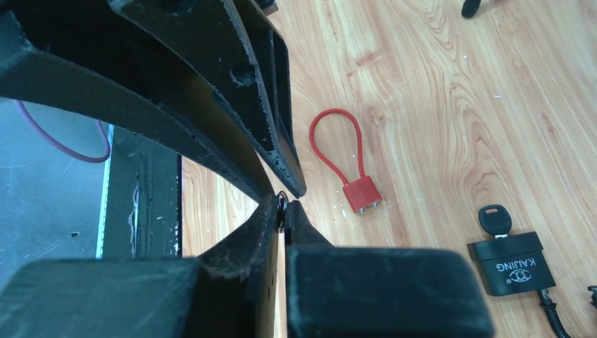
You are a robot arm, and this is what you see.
Operator: As seen in the photo, which lies farther from the camera: the spot at x=253, y=26 or the spot at x=53, y=15?
Robot: Probably the spot at x=253, y=26.
Operator: Which one is more in the foreground, the spot at x=160, y=85 or the spot at x=317, y=222?
Robot: Looks like the spot at x=160, y=85.
Operator: What is the distance between the camera and the spot at x=227, y=102? I need it in cm.
Robot: That's 10.4 cm.
Operator: distance from camera to the spot at x=563, y=165? I need it in cm.
Robot: The depth is 30.2 cm.
Operator: Not the pixel distance, the real one: how far is the spot at x=563, y=165 from the spot at x=227, y=102? I need it in cm.
Robot: I'd say 35.5 cm.
Operator: Please report the distance between the lens and the spot at x=303, y=317. I need it in cm.
Robot: The spot at x=303, y=317 sits about 3.0 cm away.
Operator: Estimate how far the spot at x=303, y=317 lies from the spot at x=160, y=85 in the physical scene. I need it in cm.
Robot: approx 9.3 cm
